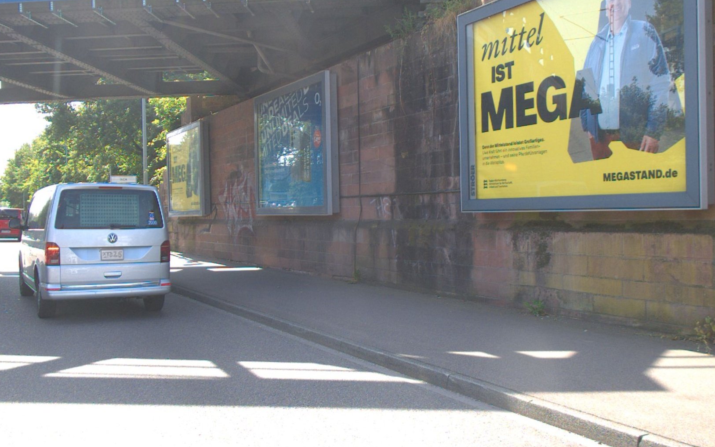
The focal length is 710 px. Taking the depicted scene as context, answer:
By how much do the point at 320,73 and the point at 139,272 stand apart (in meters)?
6.57

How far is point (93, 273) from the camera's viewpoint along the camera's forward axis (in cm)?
963

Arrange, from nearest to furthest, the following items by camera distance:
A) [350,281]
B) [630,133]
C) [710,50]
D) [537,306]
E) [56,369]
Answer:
1. [56,369]
2. [710,50]
3. [630,133]
4. [537,306]
5. [350,281]

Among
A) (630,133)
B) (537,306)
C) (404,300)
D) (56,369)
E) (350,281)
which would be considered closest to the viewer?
(56,369)

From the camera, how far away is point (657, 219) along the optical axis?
8167mm

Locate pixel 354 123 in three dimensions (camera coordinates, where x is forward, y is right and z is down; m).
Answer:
(13.85, -0.06, -1.86)

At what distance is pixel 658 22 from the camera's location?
303 inches

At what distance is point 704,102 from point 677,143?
1.66 feet

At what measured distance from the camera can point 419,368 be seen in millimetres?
6867

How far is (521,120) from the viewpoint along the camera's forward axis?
31.4 feet

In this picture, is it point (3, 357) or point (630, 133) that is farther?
point (630, 133)

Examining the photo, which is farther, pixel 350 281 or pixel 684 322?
pixel 350 281

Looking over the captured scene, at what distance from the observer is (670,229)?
799 cm

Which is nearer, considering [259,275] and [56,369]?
[56,369]

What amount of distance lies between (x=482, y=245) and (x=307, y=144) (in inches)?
217

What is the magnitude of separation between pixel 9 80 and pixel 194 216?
6465 millimetres

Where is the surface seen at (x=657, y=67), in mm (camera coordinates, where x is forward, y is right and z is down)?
(7737, 3254, -1611)

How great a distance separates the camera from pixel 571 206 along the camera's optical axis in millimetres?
8796

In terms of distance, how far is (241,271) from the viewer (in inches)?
675

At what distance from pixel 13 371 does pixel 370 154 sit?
7.89 metres

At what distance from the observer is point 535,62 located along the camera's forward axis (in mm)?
9358

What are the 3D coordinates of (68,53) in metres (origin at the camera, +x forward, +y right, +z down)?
(17.59, -7.24, -4.05)

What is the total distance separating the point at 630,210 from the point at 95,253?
6.85 m
